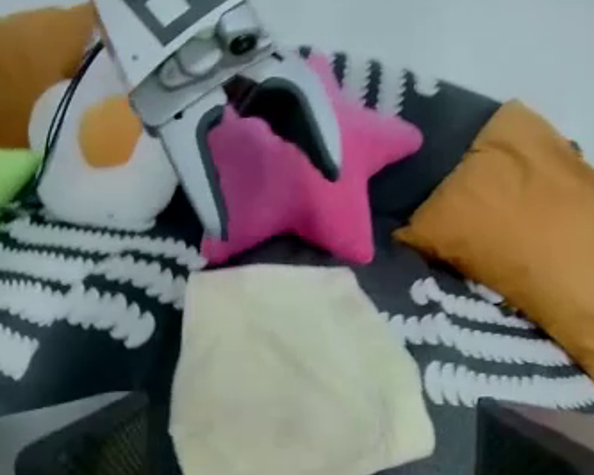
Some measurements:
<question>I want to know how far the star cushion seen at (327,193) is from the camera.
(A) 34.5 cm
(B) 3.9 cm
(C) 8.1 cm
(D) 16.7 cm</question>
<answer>(A)</answer>
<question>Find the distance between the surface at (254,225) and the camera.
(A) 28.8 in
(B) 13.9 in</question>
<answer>(B)</answer>
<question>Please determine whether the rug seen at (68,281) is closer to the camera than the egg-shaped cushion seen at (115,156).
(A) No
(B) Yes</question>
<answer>(B)</answer>
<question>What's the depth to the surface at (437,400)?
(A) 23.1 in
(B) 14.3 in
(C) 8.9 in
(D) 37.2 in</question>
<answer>(C)</answer>
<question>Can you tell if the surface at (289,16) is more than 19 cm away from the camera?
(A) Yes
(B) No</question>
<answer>(A)</answer>
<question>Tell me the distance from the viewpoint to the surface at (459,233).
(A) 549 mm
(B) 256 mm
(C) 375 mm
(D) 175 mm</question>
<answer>(C)</answer>
